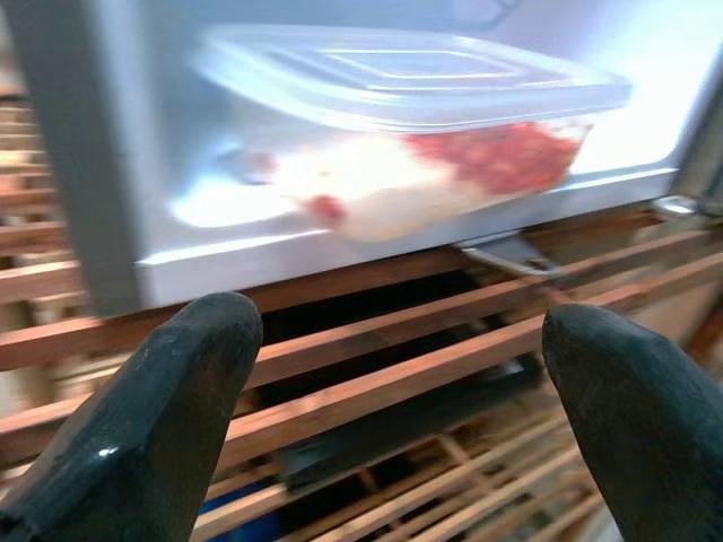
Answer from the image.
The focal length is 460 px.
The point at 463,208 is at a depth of 9.9 inches.
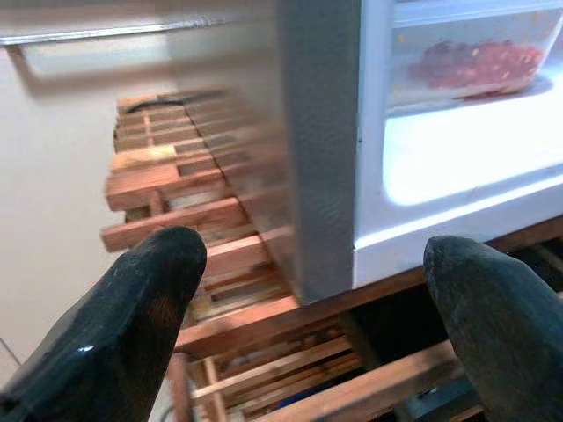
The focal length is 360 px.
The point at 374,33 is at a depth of 4.3 inches.
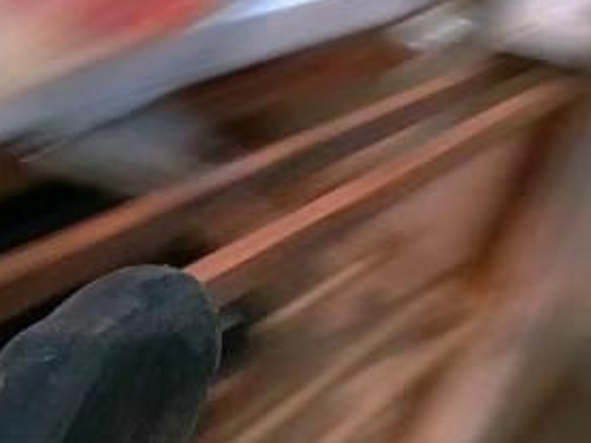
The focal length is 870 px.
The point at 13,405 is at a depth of 2.7 inches.
